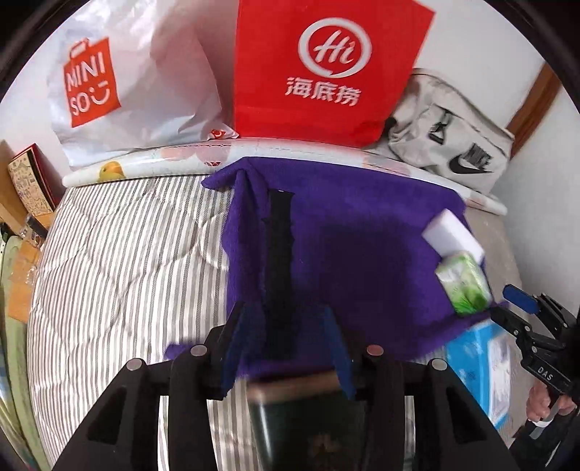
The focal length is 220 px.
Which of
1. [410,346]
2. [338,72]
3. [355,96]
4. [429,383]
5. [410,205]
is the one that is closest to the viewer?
[429,383]

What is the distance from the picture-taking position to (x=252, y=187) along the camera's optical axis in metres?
0.227

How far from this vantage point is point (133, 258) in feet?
0.633

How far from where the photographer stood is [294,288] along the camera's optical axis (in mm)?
203

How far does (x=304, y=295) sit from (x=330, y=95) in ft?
0.824

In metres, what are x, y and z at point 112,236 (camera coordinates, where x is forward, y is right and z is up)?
(0.197, -0.199, 0.018)

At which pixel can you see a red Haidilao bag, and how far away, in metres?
[326, 65], 0.194 metres

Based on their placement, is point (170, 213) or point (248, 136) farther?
point (248, 136)

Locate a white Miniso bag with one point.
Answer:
[120, 83]

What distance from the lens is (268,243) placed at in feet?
0.708

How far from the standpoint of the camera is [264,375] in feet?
0.400

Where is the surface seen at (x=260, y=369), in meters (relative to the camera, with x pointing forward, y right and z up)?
(0.126, -0.016, -0.074)

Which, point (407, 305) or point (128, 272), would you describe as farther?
point (407, 305)

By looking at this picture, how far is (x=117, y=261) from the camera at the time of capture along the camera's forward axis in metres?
0.188

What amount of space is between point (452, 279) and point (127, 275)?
1.209ft

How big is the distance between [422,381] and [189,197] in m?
0.263

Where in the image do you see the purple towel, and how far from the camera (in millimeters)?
[363,261], 231 millimeters

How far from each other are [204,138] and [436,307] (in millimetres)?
358

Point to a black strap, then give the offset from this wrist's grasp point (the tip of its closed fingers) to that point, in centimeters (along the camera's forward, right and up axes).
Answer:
[279,246], offset (8.7, -0.7, 4.0)

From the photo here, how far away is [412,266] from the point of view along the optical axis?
24.0 cm

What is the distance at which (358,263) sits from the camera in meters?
0.228
